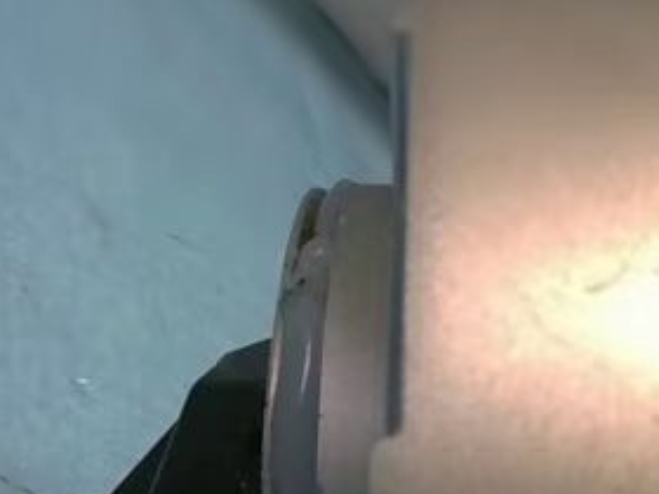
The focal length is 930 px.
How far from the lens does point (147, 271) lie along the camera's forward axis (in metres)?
0.269

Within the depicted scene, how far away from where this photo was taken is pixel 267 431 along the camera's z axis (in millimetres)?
69

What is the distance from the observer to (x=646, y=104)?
67 mm

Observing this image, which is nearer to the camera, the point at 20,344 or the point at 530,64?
the point at 530,64

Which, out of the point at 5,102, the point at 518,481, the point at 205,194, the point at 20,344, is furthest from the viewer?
the point at 205,194

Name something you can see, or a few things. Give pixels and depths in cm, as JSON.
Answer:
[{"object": "lid", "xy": [321, 474], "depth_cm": 6.6}]

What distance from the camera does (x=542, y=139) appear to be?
66mm

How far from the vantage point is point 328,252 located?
7.6cm

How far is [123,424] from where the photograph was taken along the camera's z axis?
22.1 centimetres

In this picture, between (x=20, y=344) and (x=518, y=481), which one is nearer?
(x=518, y=481)

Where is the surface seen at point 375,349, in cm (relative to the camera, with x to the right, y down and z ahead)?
(0.4, 0.8, 6.9)

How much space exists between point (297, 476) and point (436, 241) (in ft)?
0.065

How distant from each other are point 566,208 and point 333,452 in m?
0.024

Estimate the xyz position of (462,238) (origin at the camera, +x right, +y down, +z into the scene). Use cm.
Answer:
(0.9, -0.1, 6.3)

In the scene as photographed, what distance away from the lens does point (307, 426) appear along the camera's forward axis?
0.222 ft

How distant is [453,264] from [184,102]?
1.024 feet

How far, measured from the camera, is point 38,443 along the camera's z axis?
19.3 centimetres

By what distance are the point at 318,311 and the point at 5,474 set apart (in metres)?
0.130
